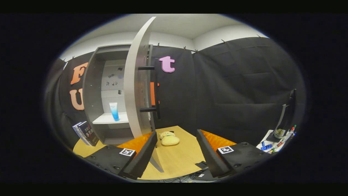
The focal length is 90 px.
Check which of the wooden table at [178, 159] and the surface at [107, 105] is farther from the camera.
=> The surface at [107, 105] lies farther out.
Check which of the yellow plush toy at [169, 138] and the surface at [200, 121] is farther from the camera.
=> The surface at [200, 121] lies farther out.
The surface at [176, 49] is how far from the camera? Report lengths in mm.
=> That's 1209 mm.
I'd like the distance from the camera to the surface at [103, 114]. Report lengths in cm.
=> It's about 55.7 cm away.
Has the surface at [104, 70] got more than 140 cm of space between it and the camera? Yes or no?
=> no
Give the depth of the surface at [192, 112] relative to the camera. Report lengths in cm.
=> Somewhere near 128.8 cm.
